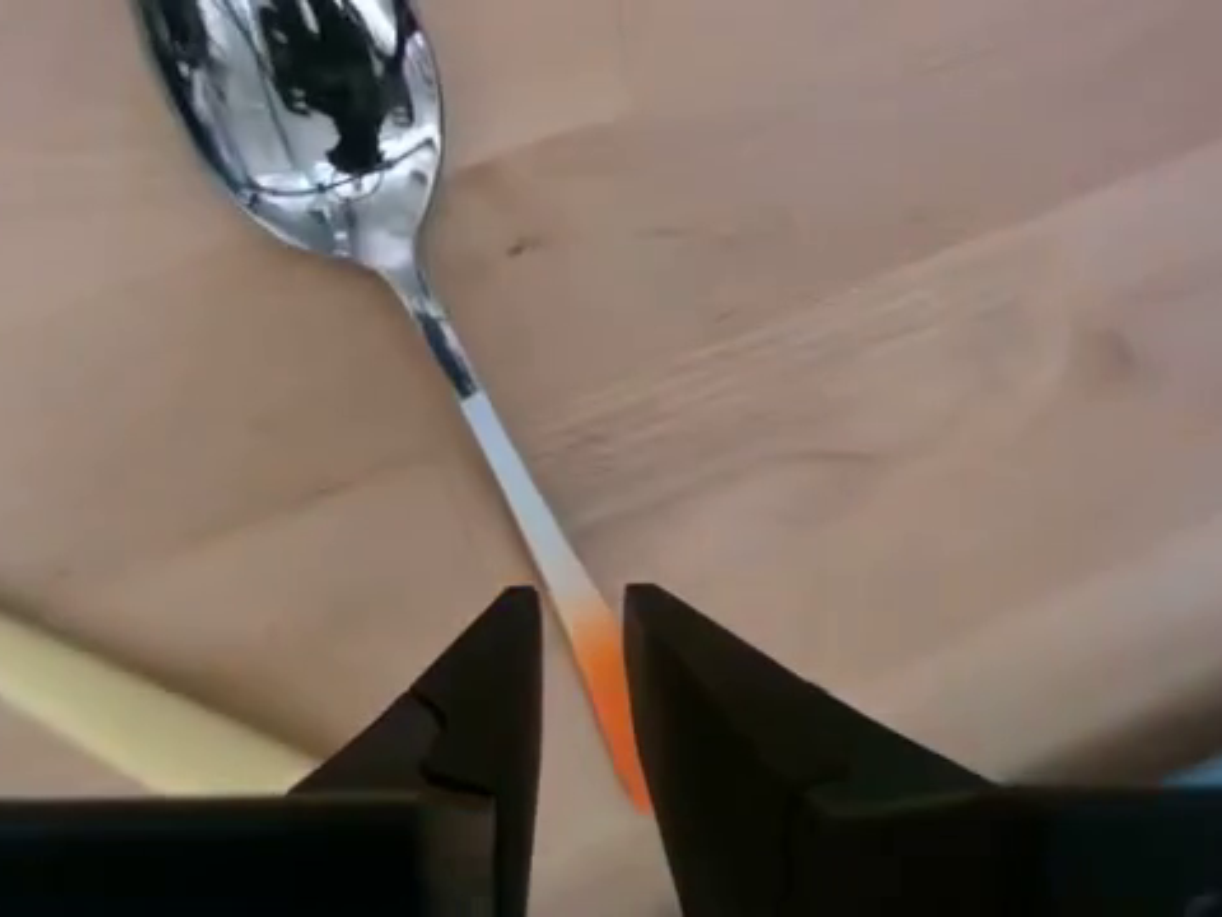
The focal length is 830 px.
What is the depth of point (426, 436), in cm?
15.8
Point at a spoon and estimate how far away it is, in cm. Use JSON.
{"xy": [301, 80], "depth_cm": 12.9}
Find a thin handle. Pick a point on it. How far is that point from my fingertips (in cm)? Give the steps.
Where the fingertips would meet: at (574, 610), depth ≈ 11.0 cm
Thin handle: at (171, 742), depth ≈ 16.0 cm
Forward = object depth − fingertip depth = 16.0 − 11.0 = 5.0 cm
Right of the fingertips ≈ -7.4 cm
Down from the fingertips ≈ 3.5 cm
Distance = √(forward² + right² + down²) = √(5.0² + (-7.4)² + 3.5²) = 9.6 cm
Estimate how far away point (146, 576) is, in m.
0.15
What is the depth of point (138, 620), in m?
0.15
